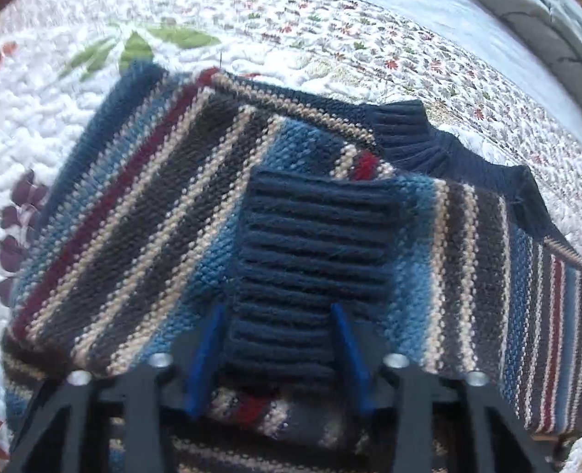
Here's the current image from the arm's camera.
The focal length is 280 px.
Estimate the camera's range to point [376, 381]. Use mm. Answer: about 67 millimeters
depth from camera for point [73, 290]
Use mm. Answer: about 99 millimeters
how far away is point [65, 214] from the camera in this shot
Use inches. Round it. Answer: about 4 inches
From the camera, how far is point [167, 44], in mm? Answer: about 173 millimeters
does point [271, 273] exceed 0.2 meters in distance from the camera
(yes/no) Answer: no
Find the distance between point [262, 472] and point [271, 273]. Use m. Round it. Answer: about 0.11 meters
